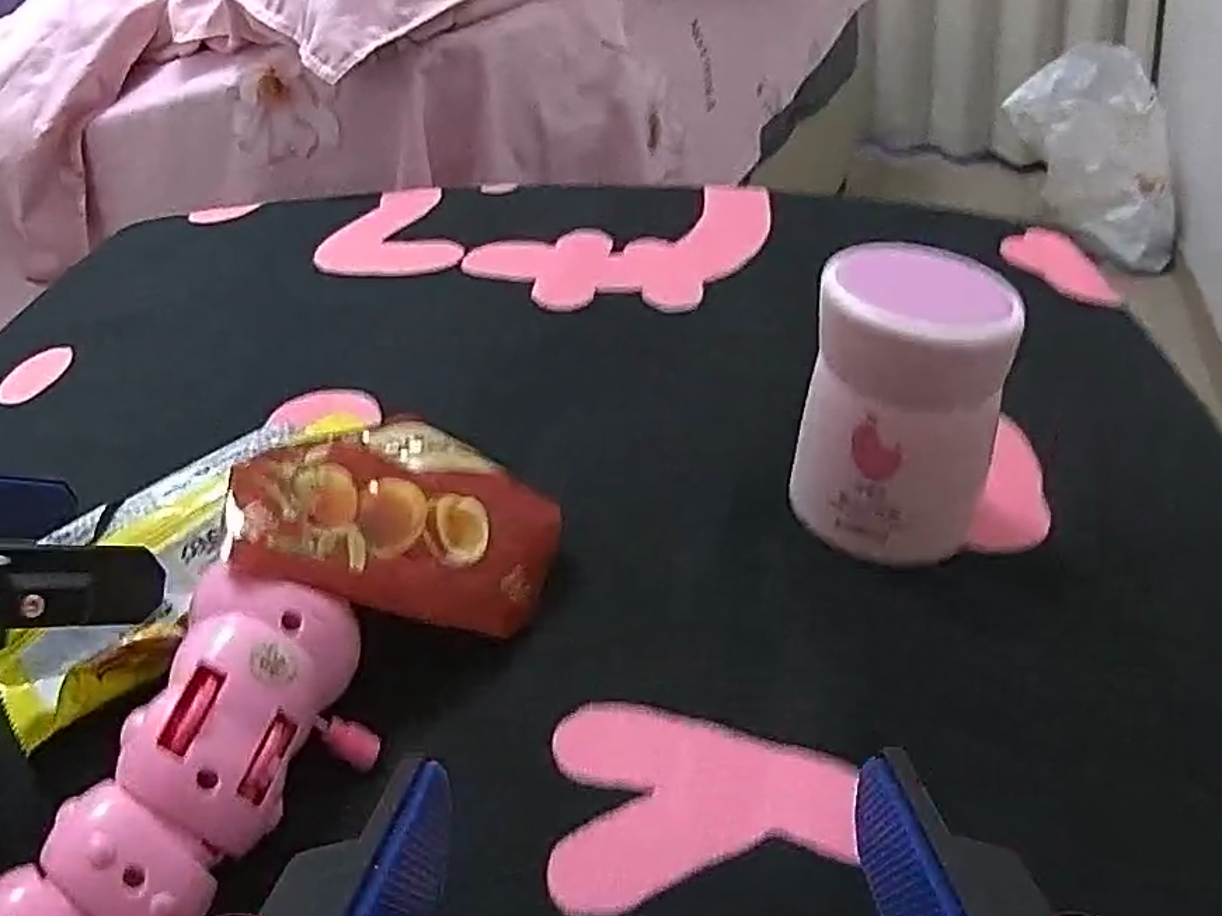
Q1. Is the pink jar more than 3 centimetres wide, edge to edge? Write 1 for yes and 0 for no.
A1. 1

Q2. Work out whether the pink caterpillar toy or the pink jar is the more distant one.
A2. pink jar

